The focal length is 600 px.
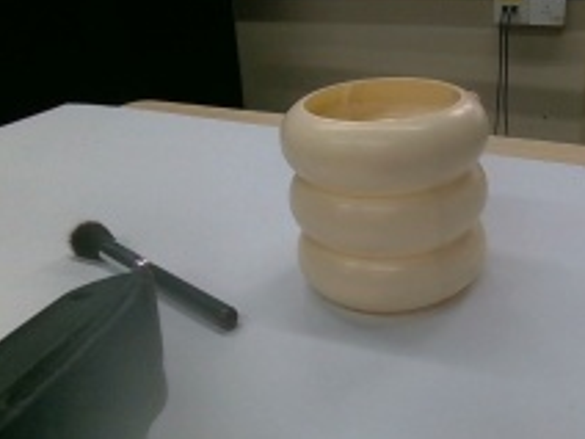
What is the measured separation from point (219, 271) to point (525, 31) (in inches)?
52.34

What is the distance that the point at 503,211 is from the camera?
38.5cm

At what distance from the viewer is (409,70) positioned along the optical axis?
1.638 meters

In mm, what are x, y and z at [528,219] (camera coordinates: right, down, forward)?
(153, 0, 370)

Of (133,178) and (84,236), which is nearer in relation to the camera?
(84,236)

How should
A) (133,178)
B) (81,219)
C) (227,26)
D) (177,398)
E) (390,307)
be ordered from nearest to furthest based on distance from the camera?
(177,398) < (390,307) < (81,219) < (133,178) < (227,26)

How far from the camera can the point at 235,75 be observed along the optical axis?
5.243 ft

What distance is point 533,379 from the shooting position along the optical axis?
0.789ft

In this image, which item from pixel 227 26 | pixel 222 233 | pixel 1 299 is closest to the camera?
pixel 1 299

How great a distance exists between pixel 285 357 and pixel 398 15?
4.845 feet

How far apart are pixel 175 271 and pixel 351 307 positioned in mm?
120

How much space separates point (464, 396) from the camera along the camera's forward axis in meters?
0.239

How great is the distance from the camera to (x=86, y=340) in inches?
2.87

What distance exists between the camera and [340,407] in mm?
246

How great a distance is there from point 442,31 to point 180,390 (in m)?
1.461

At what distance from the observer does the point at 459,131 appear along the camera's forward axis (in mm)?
264

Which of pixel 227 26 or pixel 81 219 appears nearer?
pixel 81 219

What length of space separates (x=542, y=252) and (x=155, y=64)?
51.80 inches

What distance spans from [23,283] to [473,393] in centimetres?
27.2

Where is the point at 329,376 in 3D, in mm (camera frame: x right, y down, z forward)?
(17, 70, 265)

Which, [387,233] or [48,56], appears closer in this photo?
[387,233]

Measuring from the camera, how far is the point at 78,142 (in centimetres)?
62.4

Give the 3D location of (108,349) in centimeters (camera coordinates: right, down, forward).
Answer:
(-2.2, 1.6, 7.7)
